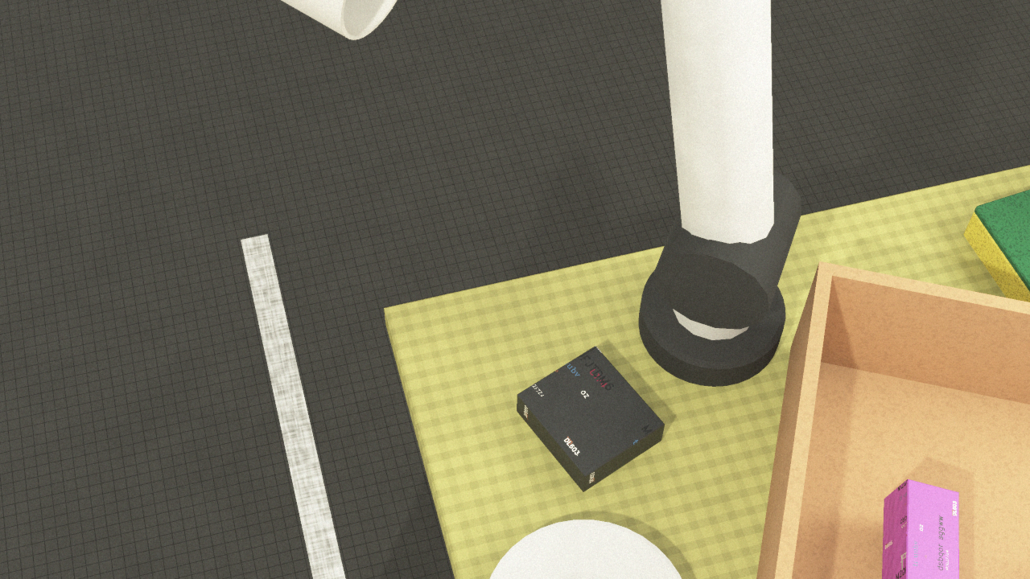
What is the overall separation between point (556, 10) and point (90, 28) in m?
0.80

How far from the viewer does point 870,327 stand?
43.06 inches

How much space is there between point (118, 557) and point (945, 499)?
123.2 centimetres

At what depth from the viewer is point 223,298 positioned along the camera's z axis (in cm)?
213.5

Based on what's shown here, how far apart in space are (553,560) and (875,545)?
240mm

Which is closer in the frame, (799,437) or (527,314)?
(799,437)

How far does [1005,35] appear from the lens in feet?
8.08

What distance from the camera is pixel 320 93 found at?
236.5 cm

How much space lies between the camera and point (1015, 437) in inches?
43.77

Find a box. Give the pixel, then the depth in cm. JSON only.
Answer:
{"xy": [590, 418], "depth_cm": 108.7}

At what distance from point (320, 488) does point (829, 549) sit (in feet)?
1.25

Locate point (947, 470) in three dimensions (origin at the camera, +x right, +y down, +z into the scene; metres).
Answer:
(0.330, 0.139, 1.095)

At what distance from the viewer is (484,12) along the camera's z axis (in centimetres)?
247.5

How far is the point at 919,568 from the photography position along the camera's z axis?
0.98 metres

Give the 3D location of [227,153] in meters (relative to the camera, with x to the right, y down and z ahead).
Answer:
(-0.460, -0.217, 2.290)

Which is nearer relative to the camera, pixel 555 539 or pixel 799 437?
pixel 799 437

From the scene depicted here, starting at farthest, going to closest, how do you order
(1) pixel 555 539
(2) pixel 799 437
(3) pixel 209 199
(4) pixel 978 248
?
(3) pixel 209 199, (4) pixel 978 248, (1) pixel 555 539, (2) pixel 799 437

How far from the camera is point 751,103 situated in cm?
91.5
